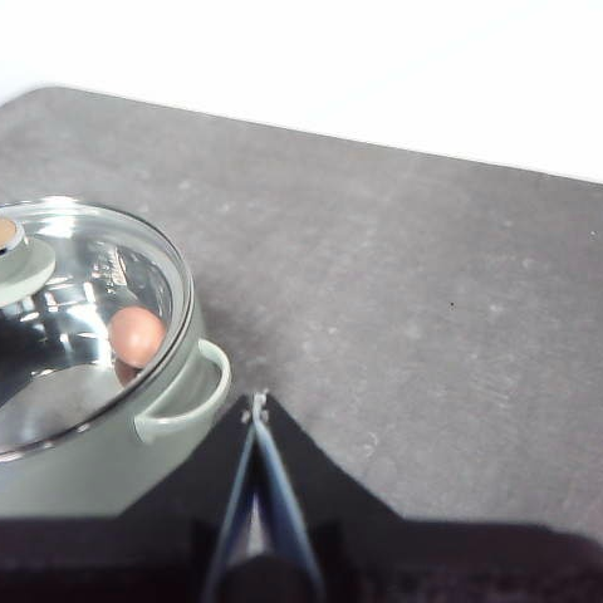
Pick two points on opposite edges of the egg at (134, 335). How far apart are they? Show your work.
True size ~ 4.4 cm
Edges: (118, 358), (151, 312)
Size in the image = sqrt((151 - 118)**2 + (358 - 312)**2) = 57 px
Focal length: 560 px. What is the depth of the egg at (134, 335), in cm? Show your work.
Distance from the camera = focal length * true size / size in the image = 560 * 4.4 / 57 = 43.2 cm
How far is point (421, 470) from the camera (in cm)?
42.3
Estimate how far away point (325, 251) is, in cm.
62.2
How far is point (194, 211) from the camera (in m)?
0.70
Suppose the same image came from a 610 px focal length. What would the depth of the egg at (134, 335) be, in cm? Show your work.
Distance from the camera = focal length * true size / size in the image = 610 * 4.4 / 57 = 47.1 cm
